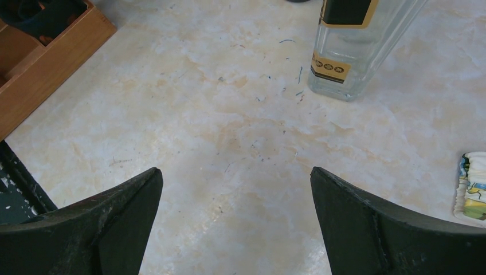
(1) How much further along its pointing direction must the tool tip go to reach the level of the wooden tray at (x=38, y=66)?
a. 6.7 cm b. 11.7 cm c. 3.9 cm d. 20.5 cm
Solution: d. 20.5 cm
(2) How far is the labelled bottle laterally from where the fingertips are?
a. 9.6 cm to the right b. 9.6 cm to the left
Solution: a. 9.6 cm to the right
(3) What distance is the labelled bottle from the camera at?
a. 37.6 cm b. 9.2 cm c. 4.6 cm d. 18.6 cm
Solution: d. 18.6 cm
(4) Where is the wooden tray left-right relative to the gripper fingers, and how far?
a. 26.9 cm to the right b. 26.9 cm to the left
Solution: b. 26.9 cm to the left
